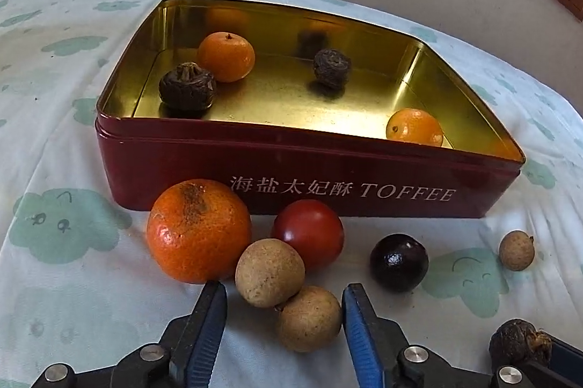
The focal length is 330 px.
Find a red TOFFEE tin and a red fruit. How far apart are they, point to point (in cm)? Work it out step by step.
Red TOFFEE tin: at (307, 185), depth ≈ 15.0 cm
Red fruit: at (307, 233), depth ≈ 13.0 cm
Offset in the image plane ≈ 2.0 cm
Depth offset = 15.0 - 13.0 = 2.0 cm
Distance = √(offset in the image plane² + depth offset²) = √(2.0² + 2.0²) = 2.8 cm
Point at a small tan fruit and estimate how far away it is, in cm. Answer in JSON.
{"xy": [516, 250], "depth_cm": 16.3}
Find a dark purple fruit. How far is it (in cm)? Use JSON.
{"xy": [398, 261], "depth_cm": 13.8}
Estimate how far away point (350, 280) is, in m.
0.148
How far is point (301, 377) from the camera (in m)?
0.115
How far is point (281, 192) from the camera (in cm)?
15.1
